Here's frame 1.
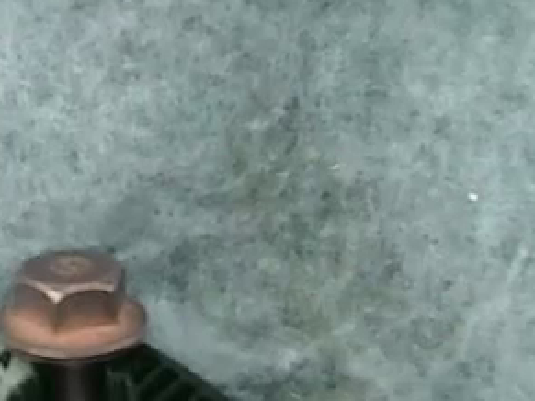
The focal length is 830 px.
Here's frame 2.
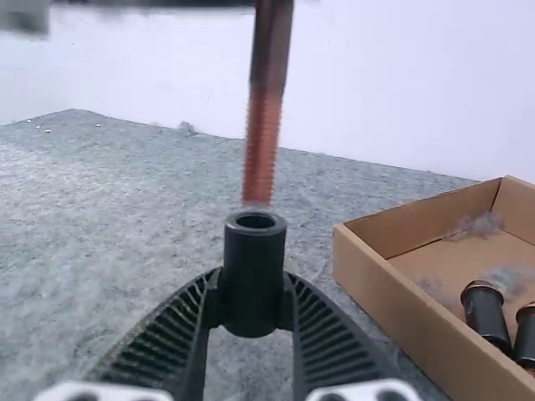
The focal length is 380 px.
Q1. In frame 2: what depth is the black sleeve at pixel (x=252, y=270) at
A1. 0.114m

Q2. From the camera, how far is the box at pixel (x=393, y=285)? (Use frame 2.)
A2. 0.194m

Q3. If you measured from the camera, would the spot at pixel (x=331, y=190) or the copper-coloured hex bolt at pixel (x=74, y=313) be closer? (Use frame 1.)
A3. The copper-coloured hex bolt at pixel (x=74, y=313)

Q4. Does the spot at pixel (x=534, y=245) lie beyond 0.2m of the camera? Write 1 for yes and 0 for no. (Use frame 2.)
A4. 1

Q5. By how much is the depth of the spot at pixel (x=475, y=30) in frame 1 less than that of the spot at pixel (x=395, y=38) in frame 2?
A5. 0.200m

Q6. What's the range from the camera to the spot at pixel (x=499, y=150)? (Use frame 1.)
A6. 0.166m

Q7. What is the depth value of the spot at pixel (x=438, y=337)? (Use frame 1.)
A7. 0.160m

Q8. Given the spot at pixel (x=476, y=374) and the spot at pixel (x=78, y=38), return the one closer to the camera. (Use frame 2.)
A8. The spot at pixel (x=476, y=374)

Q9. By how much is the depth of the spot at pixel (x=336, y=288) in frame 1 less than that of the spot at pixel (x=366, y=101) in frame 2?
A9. 0.252m

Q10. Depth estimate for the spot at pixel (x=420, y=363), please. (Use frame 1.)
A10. 0.158m

